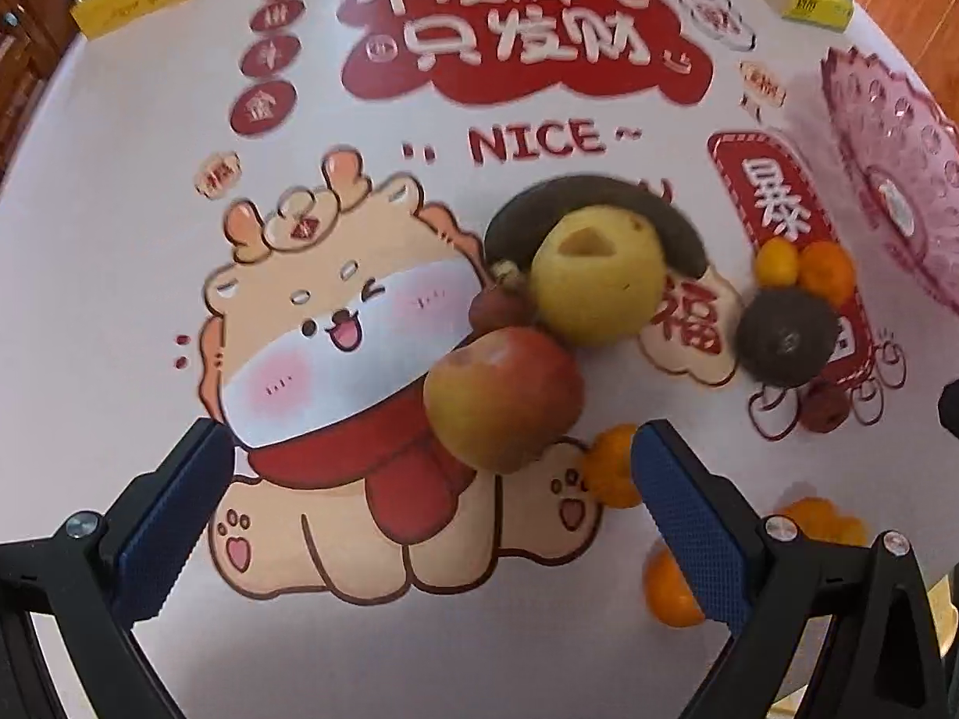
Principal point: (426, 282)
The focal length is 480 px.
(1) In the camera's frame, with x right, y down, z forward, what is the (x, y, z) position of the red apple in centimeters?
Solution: [3.1, 4.3, 18.2]
